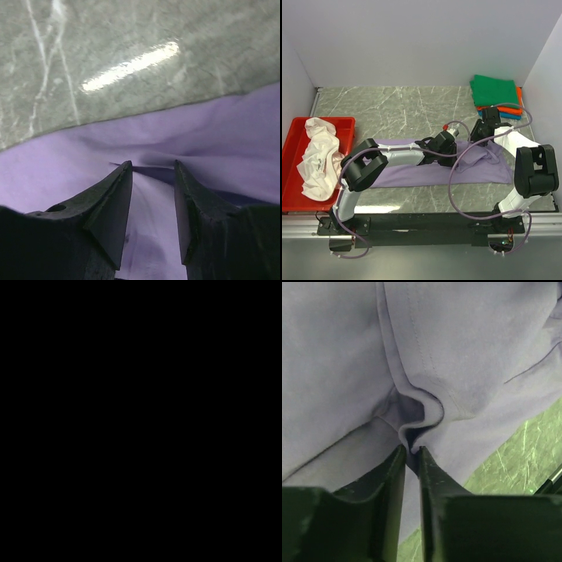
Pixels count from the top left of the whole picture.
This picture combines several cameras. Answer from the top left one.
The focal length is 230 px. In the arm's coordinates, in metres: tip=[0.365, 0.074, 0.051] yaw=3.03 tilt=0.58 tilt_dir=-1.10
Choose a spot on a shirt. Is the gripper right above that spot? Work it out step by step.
Shirt: pixel (261, 134)
Where the gripper would land: (165, 150)
Gap right in the picture ≈ 0.063 m
Gap up in the picture ≈ 0.023 m
Picture right, in the arm's axes = (cos(yaw), sin(yaw)) = (cos(3.03), sin(3.03)) = (-0.994, 0.111)
Picture up, in the arm's axes = (-sin(yaw), cos(yaw)) = (-0.111, -0.994)
Move = gap right × picture right + gap up × picture up = 0.063 × (-0.994, 0.111) + 0.023 × (-0.111, -0.994) = (-0.065, -0.016) m
Goal = tip + move = (0.365, 0.074) + (-0.065, -0.016) = (0.300, 0.058) m
Length of the move = √((-0.065)² + (-0.016)²) = 0.067 m
Lined up (within 0.02 m)? 0.067 ≥ 0.02, so no
